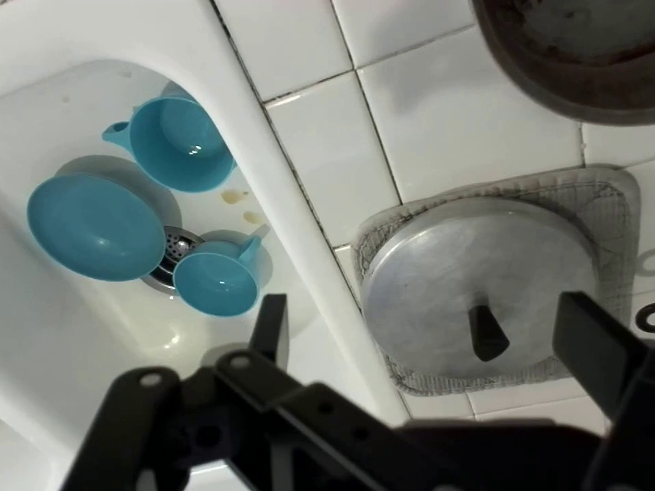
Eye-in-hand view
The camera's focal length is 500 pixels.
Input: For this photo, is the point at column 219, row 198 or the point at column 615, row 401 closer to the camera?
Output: the point at column 615, row 401
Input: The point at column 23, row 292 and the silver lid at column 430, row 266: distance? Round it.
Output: 47 centimetres
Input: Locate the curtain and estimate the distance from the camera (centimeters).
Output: I don't see a curtain.
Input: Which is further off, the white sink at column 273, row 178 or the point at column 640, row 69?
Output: the white sink at column 273, row 178
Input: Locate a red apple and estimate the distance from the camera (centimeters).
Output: There isn't a red apple in this view.
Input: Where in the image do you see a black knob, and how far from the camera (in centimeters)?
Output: column 487, row 334, 30 centimetres
